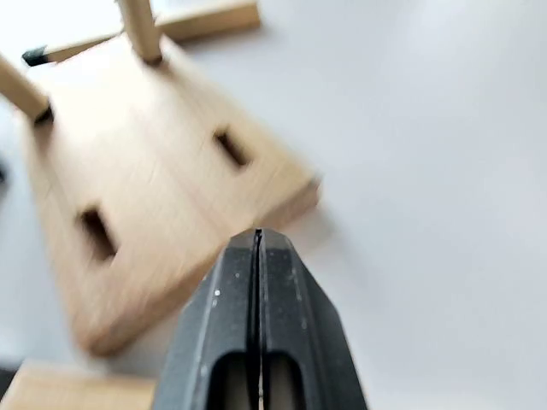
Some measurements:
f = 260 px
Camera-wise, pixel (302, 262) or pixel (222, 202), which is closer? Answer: pixel (302, 262)
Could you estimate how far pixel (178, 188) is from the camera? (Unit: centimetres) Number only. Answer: 13.5
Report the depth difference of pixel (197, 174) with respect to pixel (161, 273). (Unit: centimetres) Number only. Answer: 2.7
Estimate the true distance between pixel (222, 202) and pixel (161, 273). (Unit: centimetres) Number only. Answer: 4.3
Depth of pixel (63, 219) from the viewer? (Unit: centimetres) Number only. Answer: 13.2
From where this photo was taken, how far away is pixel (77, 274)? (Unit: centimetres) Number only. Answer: 11.6
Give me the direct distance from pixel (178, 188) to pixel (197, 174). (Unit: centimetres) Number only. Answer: 1.2
